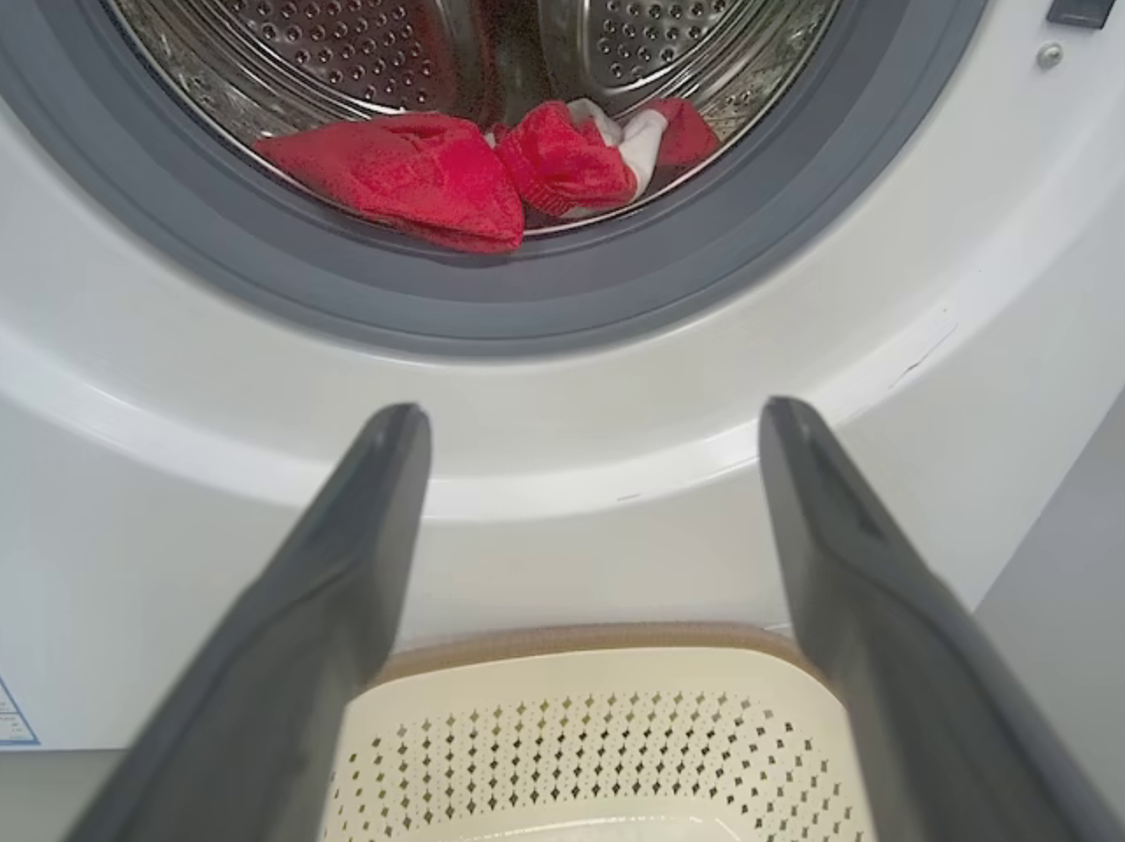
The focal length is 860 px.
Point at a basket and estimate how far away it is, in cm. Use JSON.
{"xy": [580, 793], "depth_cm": 49.5}
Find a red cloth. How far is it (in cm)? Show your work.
Pixel: (564, 167)
Opposite edges: (528, 112), (592, 208)
Span in the image = √((592 − 528)² + (208 − 112)²) = 115 px
Actual span ≈ 5.1 cm
Depth = focal length × actual span ÷ span in the image = 860 × 5.1 ÷ 115 = 38.1 cm
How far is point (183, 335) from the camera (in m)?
0.33
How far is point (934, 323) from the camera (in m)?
0.35
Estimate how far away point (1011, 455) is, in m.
0.37
